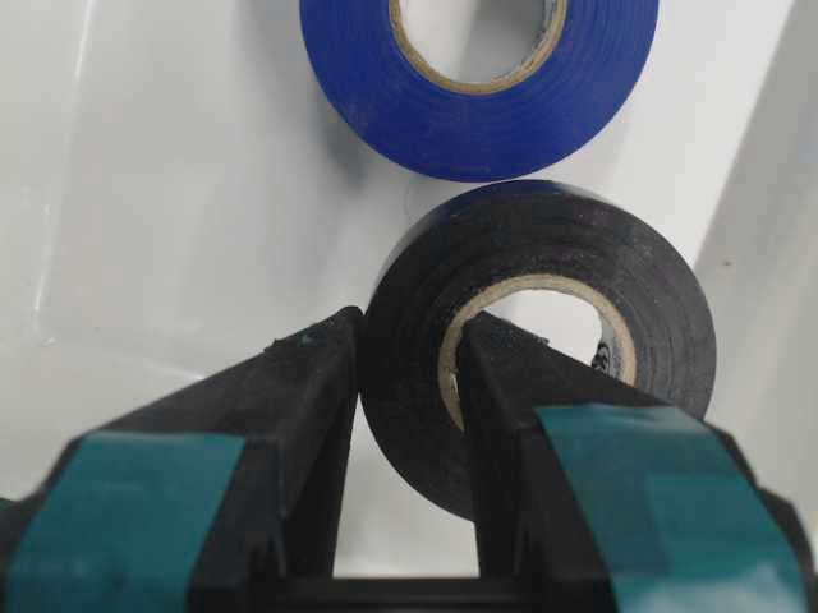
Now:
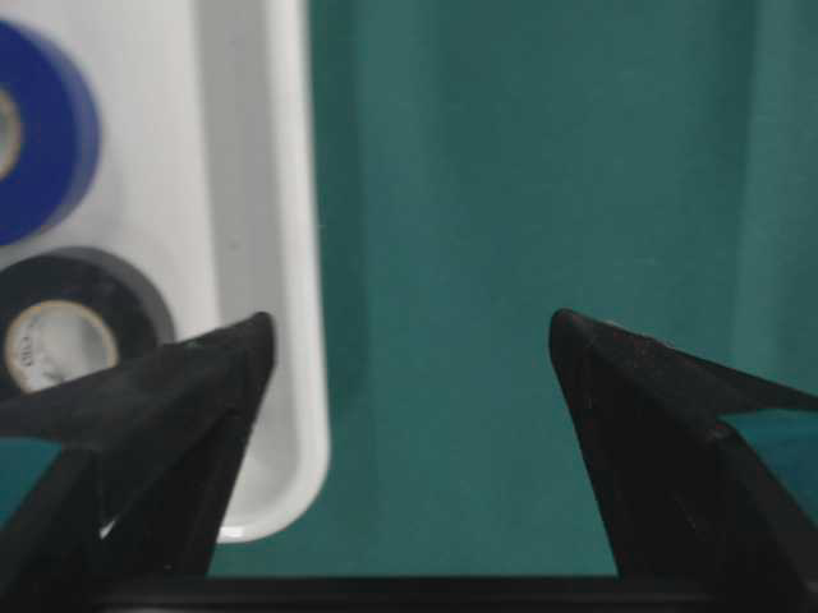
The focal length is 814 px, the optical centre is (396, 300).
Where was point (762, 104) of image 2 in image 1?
out of view
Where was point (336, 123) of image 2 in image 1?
out of view
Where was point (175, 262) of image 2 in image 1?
hidden
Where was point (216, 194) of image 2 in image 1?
[738, 197]
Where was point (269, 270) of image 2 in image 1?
[779, 322]
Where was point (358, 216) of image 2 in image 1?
out of view
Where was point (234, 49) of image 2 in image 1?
out of view
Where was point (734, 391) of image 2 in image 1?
on the gripper
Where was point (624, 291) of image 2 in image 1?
out of view
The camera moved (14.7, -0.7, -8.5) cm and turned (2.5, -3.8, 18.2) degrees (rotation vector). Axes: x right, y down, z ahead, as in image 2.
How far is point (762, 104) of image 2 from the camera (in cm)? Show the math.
Same point in image 1: out of view, so can't triangulate
Depth by eye ≈ 26.6 cm
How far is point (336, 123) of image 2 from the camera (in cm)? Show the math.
Same point in image 1: out of view, so can't triangulate
Depth by eye ≈ 27.2 cm
